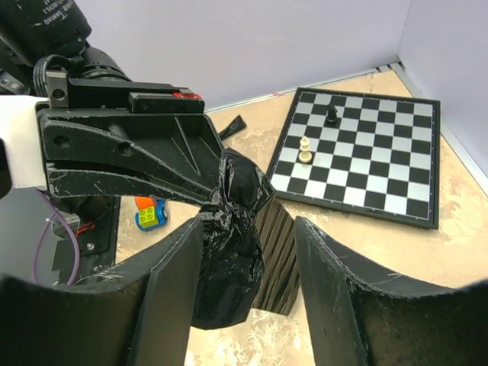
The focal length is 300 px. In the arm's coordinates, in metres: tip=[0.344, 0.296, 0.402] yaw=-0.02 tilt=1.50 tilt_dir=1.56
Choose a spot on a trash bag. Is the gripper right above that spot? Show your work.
Trash bag: at (232, 264)
Where the gripper would land: (250, 234)
Offset right in the image ≈ -0.010 m
Offset up in the image ≈ -0.014 m
Image right, in the arm's axes = (cos(yaw), sin(yaw)) = (cos(-0.02), sin(-0.02)) = (1.000, -0.020)
Image up, in the arm's axes = (-sin(yaw), cos(yaw)) = (0.020, 1.000)
Move = offset right * image right + offset up * image up = -0.010 * (1.000, -0.020) + (-0.014) * (0.020, 1.000) = (-0.010, -0.014) m
New position = tip + move = (0.344, 0.296) + (-0.010, -0.014) = (0.334, 0.282) m
Distance to move = sqrt((-0.010)^2 + (-0.014)^2) = 0.017 m
Lined up (within 0.02 m)? 0.017 < 0.02, so yes
